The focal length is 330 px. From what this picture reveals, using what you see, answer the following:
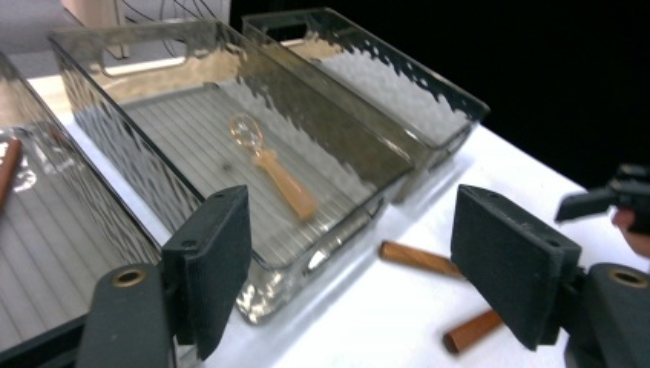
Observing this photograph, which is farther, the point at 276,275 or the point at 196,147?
the point at 196,147

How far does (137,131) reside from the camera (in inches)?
8.09

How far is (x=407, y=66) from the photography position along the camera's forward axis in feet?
1.389

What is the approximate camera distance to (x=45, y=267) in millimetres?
205

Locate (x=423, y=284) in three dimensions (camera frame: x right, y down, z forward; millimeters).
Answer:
(83, 84, 280)

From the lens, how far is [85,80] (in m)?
0.232

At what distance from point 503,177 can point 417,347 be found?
0.284 m

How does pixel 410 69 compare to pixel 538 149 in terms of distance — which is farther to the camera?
pixel 538 149

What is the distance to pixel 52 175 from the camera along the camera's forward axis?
9.84 inches

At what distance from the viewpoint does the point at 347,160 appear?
307mm

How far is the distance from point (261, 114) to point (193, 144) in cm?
8.5

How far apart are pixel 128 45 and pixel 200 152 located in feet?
0.375

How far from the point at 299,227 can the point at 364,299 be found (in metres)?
0.078

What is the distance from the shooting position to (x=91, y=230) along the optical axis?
0.753 feet

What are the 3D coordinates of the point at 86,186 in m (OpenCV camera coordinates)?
(-0.146, 0.001, 0.202)

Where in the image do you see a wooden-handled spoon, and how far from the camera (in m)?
(278,175), 0.311 m

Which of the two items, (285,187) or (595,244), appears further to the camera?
(595,244)

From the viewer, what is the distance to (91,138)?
28.5cm
